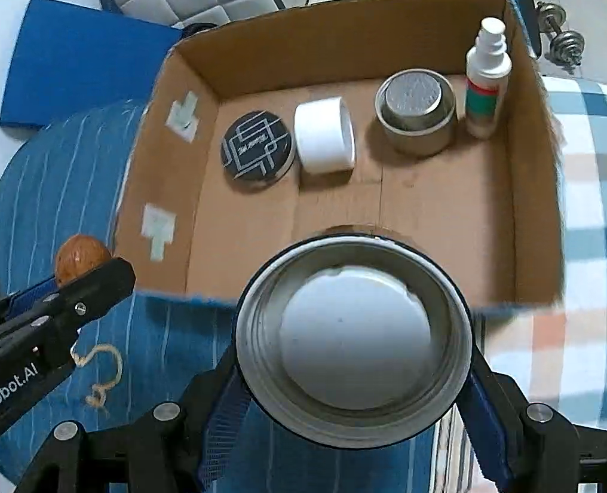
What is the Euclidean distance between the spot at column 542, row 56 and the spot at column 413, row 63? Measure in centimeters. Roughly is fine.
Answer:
approx. 104 cm
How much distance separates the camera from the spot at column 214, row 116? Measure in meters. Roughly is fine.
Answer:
approx. 0.40 m
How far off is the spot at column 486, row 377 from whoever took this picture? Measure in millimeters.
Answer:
approx. 80 mm
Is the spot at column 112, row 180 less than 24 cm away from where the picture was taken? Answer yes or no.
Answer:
no
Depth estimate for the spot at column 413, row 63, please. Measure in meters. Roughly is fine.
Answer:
approx. 0.31 m
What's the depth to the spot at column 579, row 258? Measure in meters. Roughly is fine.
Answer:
approx. 0.24 m
